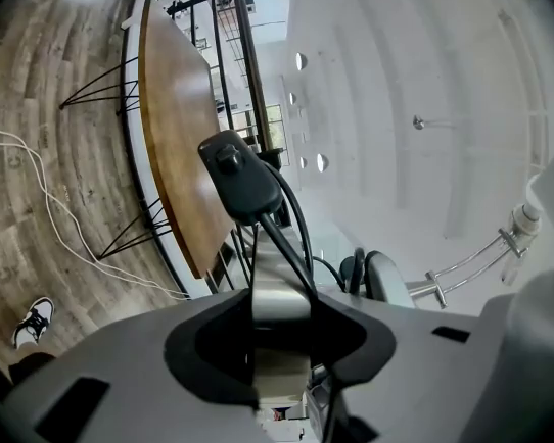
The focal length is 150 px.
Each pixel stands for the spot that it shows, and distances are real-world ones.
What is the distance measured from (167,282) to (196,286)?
31.8 centimetres

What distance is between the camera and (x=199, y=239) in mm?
469

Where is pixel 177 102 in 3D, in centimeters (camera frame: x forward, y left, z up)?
(38.2, 33.5, 39.6)

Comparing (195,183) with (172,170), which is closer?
(172,170)

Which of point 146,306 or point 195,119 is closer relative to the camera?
point 195,119

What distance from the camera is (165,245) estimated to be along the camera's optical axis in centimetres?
104.3

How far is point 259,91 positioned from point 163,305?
5.328ft

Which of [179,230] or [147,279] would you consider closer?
[179,230]

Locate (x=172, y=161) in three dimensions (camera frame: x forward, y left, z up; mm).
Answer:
(367, 294, 166)

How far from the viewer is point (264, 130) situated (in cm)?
84.2

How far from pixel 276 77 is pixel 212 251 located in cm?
796.3

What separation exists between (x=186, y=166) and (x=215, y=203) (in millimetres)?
225

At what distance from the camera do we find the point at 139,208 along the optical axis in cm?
87.8

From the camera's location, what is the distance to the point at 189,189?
0.447 meters

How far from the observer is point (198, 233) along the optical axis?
46.8 cm

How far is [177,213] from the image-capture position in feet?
1.223

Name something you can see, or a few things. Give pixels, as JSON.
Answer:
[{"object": "black cord switch", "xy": [238, 173]}]

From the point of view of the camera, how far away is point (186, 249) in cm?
39.7
